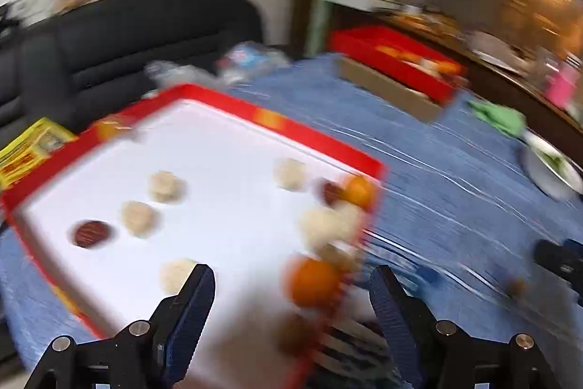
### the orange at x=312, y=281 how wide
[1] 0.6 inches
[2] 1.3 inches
2

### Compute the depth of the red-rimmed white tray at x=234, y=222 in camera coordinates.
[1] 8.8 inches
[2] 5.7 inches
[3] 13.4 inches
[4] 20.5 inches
1

